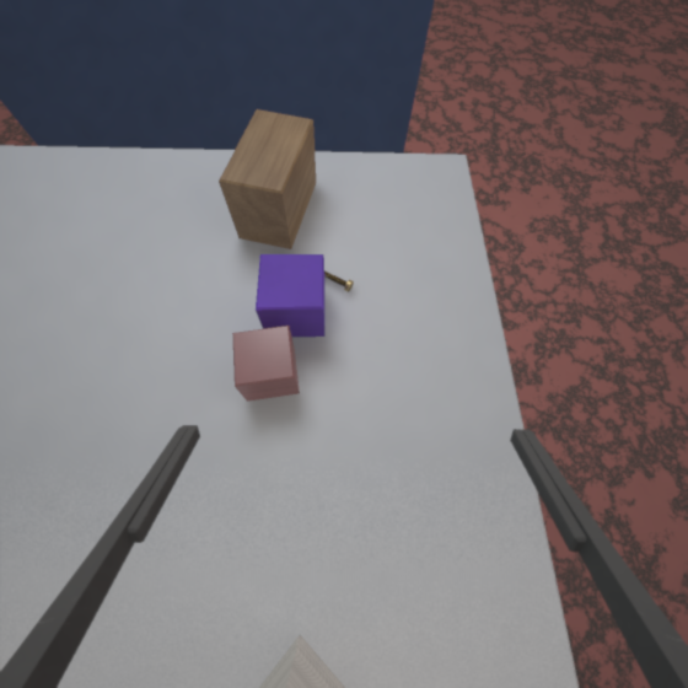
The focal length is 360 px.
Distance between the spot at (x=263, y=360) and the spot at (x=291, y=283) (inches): 2
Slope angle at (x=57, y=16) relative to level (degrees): 90
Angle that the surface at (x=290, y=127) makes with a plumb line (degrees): 90
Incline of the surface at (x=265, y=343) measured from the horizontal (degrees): 0
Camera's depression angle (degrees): 66
